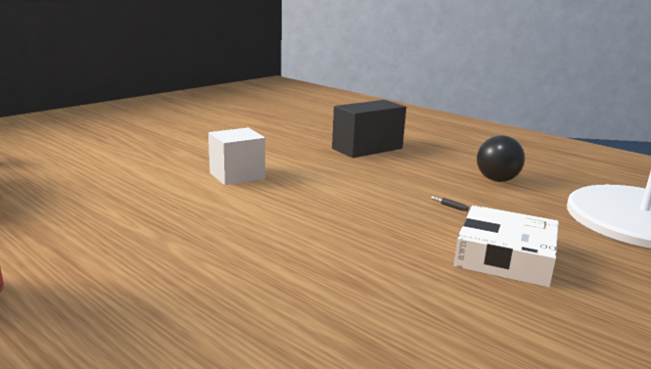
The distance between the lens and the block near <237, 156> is 0.64 m.
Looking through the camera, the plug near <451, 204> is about 0.61 m away.
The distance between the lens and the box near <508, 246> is 0.47 m.
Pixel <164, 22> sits 1.05 m from the camera.
